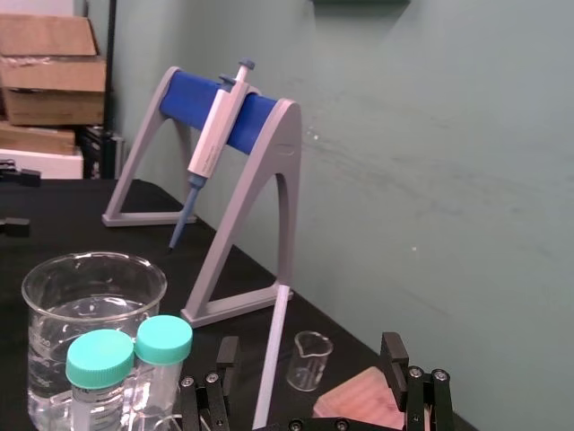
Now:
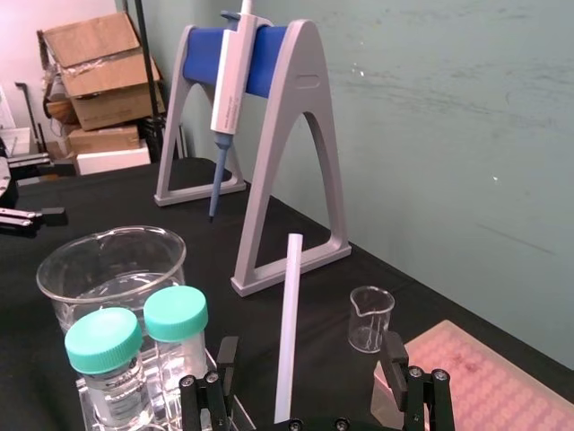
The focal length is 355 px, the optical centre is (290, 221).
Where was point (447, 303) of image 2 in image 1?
[371, 353]
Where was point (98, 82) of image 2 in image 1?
[41, 79]
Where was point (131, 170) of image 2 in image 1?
[75, 182]
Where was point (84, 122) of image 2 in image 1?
[13, 116]
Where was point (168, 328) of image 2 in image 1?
[159, 352]
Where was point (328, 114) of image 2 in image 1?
[296, 177]
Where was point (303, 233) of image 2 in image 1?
[249, 273]
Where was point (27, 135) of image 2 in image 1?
out of view
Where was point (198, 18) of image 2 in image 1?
[166, 45]
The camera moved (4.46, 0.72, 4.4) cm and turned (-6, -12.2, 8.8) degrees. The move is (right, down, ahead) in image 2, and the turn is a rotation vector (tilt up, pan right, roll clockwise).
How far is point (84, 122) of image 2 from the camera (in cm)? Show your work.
Match in image 1: (13, 116)
Lens distortion: small
Without the rotation = (13, 116) rotated by (6, 12.2, -8.8) degrees = (99, 125)
Parallax in x = 99 - 84 = 15 px
Pixels from centre = 99 - 290 = -191 px
Depth = (focal length × move right - pixels from centre × move ahead) / parallax = (355 × 4.46 - (-191) × 4.4) / 15 = (1583.3 - (-840.4)) / 15 = 2423.7 / 15 = 161.6 cm
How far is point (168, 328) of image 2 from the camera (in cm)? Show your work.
Match in image 1: (159, 352)
Lens distortion: small
Without the rotation = (159, 352) rotated by (6, 12.2, -8.8) degrees = (259, 318)
Parallax in x = 259 - 168 = 91 px
Pixels from centre = 259 - 290 = -31 px
Depth = (focal length × move right - pixels from centre × move ahead) / parallax = (355 × 4.46 - (-31) × 4.4) / 91 = (1583.3 - (-136.4)) / 91 = 1719.7 / 91 = 18.9 cm
